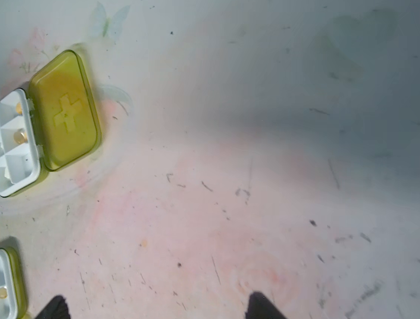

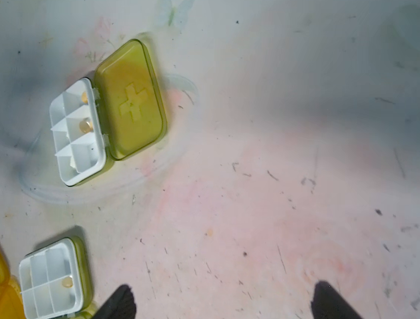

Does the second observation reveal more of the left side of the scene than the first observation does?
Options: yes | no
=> yes
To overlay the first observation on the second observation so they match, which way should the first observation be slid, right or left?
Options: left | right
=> right
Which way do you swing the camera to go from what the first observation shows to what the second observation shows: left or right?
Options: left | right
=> left
